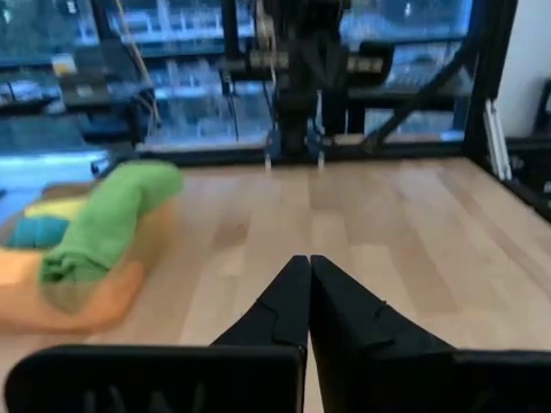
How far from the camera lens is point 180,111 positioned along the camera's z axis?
3096 millimetres

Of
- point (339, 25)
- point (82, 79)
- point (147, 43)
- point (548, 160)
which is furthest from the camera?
point (147, 43)

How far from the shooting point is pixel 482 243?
465mm

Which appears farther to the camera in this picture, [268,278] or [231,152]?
[231,152]

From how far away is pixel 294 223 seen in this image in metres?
0.533

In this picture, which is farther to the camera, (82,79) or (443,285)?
(82,79)

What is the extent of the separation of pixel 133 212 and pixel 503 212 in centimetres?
49.9

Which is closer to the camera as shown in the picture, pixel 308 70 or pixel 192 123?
pixel 308 70

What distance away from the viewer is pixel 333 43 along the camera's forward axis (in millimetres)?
447

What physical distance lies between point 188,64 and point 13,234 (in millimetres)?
2867

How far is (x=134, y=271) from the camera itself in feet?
1.340

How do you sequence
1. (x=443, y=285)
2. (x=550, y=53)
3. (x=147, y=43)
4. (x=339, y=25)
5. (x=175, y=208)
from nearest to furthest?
(x=443, y=285) → (x=339, y=25) → (x=175, y=208) → (x=550, y=53) → (x=147, y=43)

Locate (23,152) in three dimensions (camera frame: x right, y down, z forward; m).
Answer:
(-2.212, -0.479, 3.225)

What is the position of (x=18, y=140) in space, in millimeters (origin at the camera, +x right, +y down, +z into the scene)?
(-2222, -572, 3183)

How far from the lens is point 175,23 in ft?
9.976

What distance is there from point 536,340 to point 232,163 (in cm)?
57.0

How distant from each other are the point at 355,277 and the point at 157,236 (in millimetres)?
263

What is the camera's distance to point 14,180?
114.36 inches

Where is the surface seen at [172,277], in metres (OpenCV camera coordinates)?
(-0.121, 0.083, 0.437)

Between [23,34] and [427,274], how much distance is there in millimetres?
3472

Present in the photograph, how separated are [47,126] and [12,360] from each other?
3.375 meters

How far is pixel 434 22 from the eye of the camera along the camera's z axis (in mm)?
2784

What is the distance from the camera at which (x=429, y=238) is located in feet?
1.587
